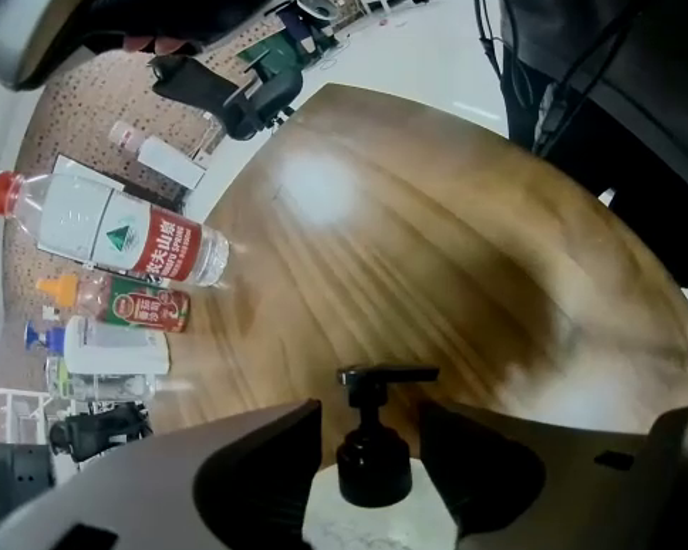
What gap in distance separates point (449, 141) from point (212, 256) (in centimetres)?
24.4

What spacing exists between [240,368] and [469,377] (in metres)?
0.186

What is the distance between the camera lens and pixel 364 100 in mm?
202

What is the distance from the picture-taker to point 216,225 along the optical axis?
0.272 metres

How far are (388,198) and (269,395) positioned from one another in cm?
18.0

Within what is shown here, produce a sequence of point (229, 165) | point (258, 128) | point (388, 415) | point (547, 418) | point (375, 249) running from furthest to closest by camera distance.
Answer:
point (229, 165), point (258, 128), point (375, 249), point (388, 415), point (547, 418)

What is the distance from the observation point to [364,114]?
0.193 m

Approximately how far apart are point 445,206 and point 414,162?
48 millimetres

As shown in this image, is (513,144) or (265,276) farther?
(265,276)

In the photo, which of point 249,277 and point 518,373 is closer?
point 518,373

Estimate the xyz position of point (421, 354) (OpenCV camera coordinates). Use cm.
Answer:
(4.4, 4.5, 11.1)

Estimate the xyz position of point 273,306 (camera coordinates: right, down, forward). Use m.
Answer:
(-0.059, 0.026, 0.176)

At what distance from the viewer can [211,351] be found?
0.686ft

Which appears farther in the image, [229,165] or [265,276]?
[229,165]

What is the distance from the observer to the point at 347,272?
15.0 centimetres

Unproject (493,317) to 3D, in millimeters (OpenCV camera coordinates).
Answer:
(80, 22, 97)

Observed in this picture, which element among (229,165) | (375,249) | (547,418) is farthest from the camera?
(229,165)

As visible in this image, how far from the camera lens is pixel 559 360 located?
73 mm

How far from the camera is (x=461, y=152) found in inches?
5.21

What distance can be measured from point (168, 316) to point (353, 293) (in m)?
0.244

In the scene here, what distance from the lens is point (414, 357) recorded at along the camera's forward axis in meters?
0.113

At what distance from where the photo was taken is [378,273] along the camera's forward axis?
0.138 m

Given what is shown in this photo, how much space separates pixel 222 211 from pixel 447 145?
0.910 ft
